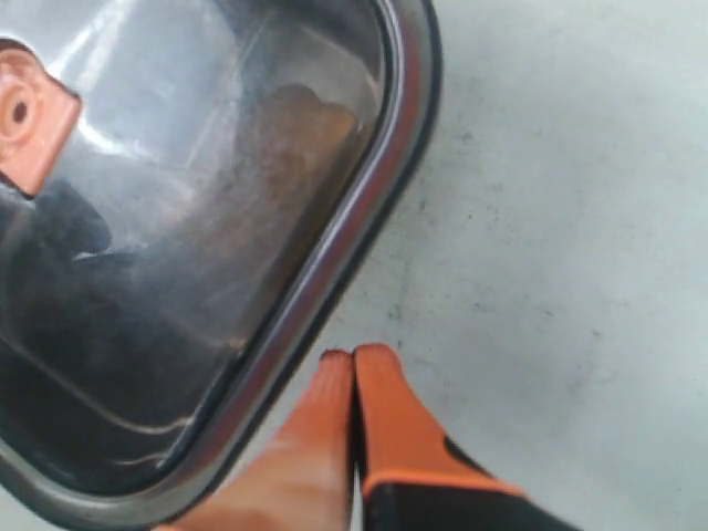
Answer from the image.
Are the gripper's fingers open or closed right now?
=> The gripper looks closed, with its two fingertips pressed together.
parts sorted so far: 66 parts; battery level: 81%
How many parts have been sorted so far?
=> So far, 66 parts have been sorted.
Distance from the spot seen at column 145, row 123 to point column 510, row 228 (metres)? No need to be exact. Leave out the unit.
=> 0.13
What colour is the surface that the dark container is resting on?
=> It is a pale grey or off-white colour with some dark smudges.
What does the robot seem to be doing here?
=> It may be moving an orange part into or out of the dark container, though the photo alone doesn't make the task certain.
